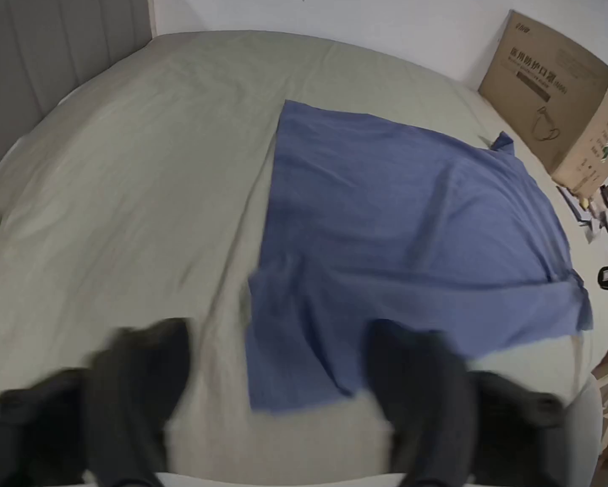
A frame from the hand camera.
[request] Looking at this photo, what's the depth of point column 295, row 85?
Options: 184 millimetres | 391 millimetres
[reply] 391 millimetres
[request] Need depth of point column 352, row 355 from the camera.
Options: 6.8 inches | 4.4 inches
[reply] 6.8 inches
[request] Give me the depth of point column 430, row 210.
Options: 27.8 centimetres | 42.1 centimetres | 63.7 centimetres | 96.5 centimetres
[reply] 27.8 centimetres
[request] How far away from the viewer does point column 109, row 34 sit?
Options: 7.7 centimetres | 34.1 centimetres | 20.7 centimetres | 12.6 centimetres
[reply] 34.1 centimetres
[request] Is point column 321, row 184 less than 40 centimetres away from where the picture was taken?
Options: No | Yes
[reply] Yes
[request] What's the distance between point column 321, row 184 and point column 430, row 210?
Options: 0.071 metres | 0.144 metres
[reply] 0.144 metres
